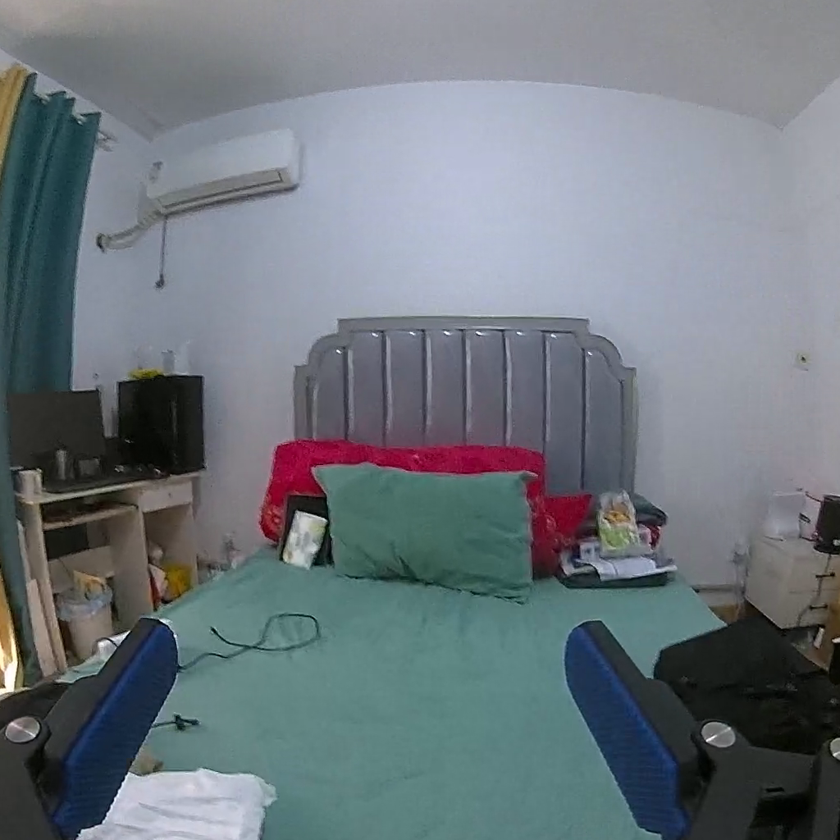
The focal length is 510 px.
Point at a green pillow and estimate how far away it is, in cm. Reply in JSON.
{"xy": [455, 531], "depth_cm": 144.2}
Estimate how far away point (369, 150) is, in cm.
200.5
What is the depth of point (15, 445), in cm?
159.7
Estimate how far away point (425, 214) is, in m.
2.00
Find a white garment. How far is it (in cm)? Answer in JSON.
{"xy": [181, 834], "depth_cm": 46.9}
